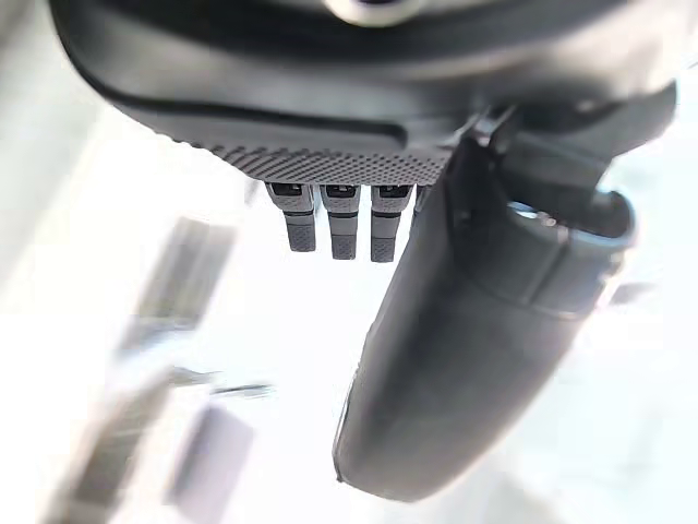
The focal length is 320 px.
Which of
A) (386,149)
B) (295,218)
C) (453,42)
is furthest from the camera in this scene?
(295,218)

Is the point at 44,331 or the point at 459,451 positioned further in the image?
the point at 44,331

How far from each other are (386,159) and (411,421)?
0.055 meters

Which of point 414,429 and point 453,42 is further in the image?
point 414,429

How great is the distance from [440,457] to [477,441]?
0.033 feet

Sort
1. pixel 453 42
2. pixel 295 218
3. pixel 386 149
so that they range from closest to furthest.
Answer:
pixel 453 42 < pixel 386 149 < pixel 295 218

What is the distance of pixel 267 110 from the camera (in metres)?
0.049

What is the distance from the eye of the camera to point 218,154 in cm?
7.0

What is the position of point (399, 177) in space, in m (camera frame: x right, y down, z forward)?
(0.009, -0.025, 0.080)

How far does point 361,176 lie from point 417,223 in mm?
28

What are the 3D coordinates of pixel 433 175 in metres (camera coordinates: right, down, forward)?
(0.016, -0.024, 0.075)

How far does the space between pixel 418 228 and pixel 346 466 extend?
0.224ft

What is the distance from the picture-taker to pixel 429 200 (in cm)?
5.8

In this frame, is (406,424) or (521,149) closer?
(521,149)

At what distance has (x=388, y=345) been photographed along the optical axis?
66 millimetres

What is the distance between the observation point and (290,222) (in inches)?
5.84

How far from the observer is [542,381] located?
6.0 centimetres

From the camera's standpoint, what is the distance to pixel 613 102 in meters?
0.045

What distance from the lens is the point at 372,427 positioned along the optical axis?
0.075 m

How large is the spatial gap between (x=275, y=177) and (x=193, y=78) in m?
0.045

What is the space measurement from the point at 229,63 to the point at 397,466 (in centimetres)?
8.6

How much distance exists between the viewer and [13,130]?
0.508 ft

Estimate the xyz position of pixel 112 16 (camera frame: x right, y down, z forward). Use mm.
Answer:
(-31, -32, 39)
